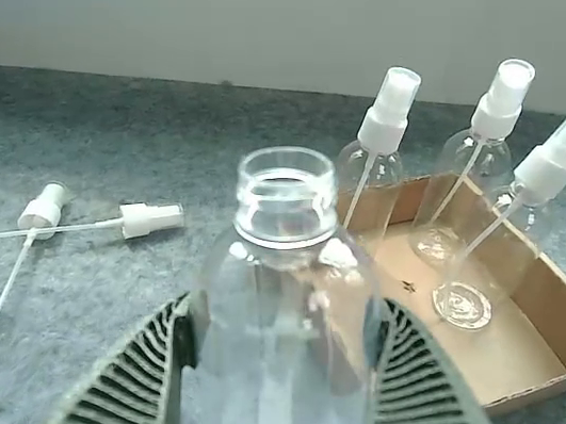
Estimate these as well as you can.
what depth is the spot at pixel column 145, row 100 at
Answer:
458 mm.
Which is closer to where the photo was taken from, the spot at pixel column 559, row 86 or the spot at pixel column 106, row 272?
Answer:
The spot at pixel column 106, row 272.
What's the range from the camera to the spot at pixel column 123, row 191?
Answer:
367 mm.
